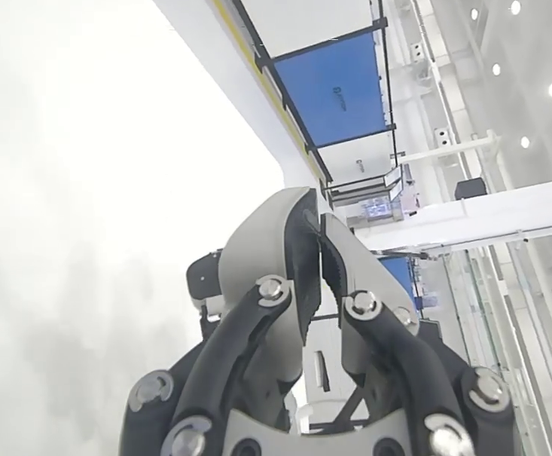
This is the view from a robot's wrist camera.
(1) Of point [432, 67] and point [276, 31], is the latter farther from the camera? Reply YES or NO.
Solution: NO
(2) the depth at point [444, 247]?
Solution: approx. 11.4 ft
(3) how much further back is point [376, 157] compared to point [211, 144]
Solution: approx. 9.6 ft
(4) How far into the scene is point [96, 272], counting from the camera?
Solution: approx. 1.0 ft
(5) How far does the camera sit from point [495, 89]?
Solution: approx. 14.5 ft
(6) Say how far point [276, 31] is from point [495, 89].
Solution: approx. 12.4 ft
